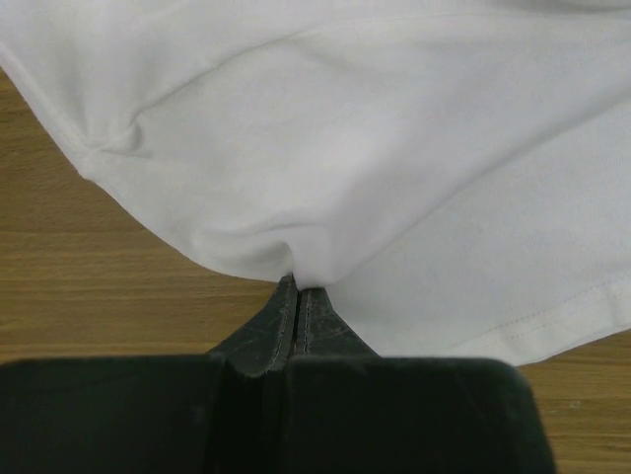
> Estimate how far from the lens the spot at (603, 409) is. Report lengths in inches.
6.4in.
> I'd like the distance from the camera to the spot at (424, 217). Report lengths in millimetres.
About 140mm from the camera.
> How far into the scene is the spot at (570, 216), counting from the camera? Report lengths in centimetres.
It's roughly 13.4cm from the lens.
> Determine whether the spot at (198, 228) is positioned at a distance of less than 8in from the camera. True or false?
true
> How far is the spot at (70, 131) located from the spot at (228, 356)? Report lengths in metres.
They're about 0.115m apart.
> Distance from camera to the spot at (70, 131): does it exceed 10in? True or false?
false
